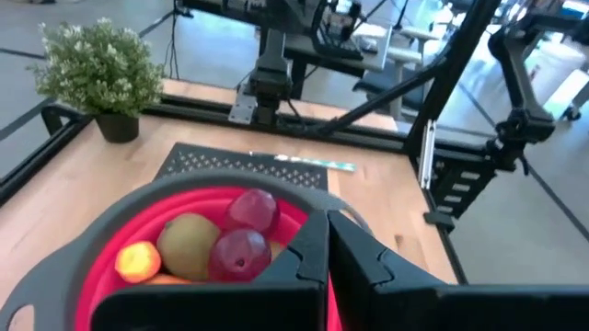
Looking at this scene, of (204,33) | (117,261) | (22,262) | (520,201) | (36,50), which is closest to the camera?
(117,261)

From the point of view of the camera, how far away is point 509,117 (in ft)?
2.297

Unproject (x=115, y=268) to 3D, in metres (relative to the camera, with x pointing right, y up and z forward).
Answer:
(-0.129, -0.072, 0.210)

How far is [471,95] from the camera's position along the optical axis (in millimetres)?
3162

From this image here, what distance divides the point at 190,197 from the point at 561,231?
7.986ft

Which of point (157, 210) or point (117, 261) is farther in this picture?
point (157, 210)

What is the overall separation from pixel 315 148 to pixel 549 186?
2.450m

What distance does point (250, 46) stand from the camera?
10.449 ft

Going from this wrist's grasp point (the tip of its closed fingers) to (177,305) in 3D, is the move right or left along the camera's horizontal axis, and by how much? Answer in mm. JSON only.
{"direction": "left", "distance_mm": 25}

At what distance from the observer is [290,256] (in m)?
0.070

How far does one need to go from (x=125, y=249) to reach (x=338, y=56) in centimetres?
90.4

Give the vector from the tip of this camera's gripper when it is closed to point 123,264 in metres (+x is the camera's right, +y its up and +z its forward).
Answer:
(-0.132, -0.049, 0.099)

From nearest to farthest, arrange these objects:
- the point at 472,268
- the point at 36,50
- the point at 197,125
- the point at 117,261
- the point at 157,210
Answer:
the point at 117,261 < the point at 157,210 < the point at 197,125 < the point at 472,268 < the point at 36,50

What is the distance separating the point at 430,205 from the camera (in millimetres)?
606

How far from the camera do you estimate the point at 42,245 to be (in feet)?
1.343

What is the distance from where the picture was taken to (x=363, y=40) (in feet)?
3.607

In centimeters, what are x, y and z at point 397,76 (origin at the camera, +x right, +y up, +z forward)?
(52.2, 48.0, 154.9)

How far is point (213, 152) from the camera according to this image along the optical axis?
0.411m

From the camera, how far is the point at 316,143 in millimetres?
703

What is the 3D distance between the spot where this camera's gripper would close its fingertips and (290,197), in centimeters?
16.2

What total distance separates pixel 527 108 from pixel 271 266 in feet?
2.637

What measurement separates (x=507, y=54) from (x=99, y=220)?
848 mm

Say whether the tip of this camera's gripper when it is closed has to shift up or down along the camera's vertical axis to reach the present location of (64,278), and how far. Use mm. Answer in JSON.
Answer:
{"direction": "down", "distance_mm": 47}

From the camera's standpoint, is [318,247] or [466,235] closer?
[318,247]

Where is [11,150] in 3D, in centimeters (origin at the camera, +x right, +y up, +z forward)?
(-161.3, 10.3, 166.6)

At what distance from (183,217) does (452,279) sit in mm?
440

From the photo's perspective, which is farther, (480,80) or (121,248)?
(480,80)
